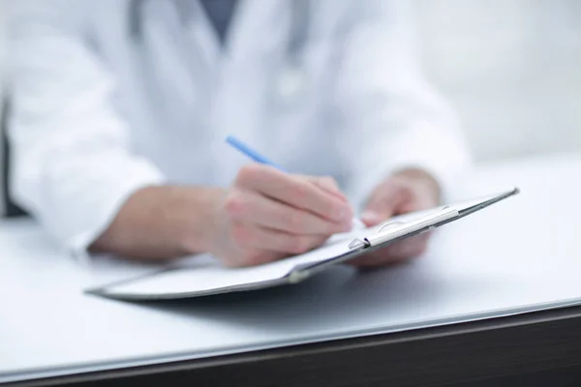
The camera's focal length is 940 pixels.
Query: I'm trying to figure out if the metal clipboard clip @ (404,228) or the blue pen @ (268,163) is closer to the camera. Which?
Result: the metal clipboard clip
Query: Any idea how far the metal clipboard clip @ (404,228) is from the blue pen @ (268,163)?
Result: roughly 17.7 cm
